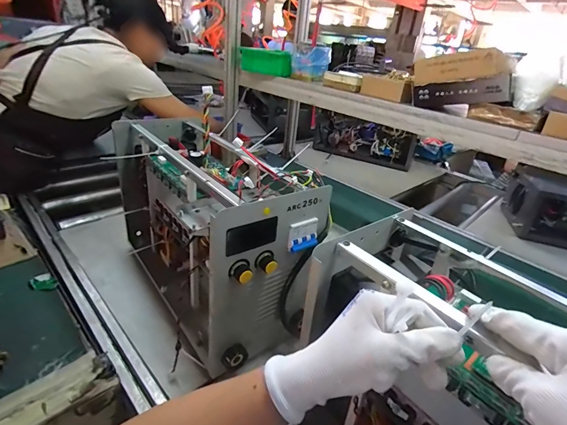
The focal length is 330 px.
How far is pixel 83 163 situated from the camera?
1.376 metres

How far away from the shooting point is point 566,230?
107.1 cm

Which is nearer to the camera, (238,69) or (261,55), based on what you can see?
(261,55)

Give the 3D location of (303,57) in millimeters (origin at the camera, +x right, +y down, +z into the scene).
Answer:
(68, -507, 1040)

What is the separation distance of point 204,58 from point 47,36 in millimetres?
610

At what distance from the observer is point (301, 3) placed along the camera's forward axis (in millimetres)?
1304

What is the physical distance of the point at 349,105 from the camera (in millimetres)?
894

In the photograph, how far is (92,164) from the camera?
1.399 m

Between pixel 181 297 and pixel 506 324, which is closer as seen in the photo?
pixel 506 324

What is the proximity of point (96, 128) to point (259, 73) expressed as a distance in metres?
0.584

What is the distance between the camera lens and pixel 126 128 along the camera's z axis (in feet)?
2.429

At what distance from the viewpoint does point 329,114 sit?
5.985 ft

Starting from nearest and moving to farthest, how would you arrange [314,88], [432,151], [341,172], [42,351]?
[42,351] < [314,88] < [341,172] < [432,151]

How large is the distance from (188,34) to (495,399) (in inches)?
94.30

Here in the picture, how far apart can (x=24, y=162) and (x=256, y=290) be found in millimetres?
1029

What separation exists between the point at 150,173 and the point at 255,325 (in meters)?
0.393

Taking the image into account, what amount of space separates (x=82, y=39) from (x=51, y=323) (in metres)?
0.915

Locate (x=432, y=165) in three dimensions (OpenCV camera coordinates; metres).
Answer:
(0.824, -0.261, 1.739)

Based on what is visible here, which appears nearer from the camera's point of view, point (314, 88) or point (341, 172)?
point (314, 88)

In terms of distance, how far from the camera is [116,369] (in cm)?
54.8

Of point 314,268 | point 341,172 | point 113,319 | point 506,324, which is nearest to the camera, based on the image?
point 506,324

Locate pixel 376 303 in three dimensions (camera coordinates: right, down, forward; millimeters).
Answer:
(76, 73, 263)

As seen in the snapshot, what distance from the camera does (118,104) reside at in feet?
3.676
